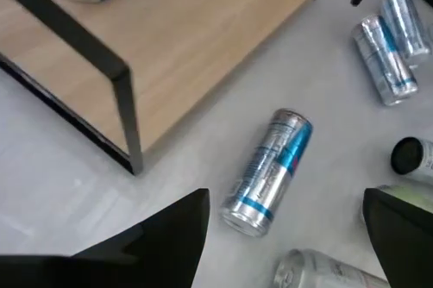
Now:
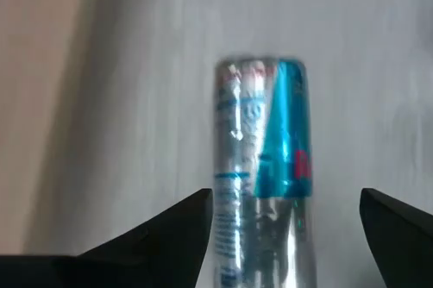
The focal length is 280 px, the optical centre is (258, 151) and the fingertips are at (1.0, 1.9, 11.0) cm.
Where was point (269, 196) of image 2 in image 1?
[280, 163]
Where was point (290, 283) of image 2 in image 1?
[268, 199]
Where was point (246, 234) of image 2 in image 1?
[262, 170]
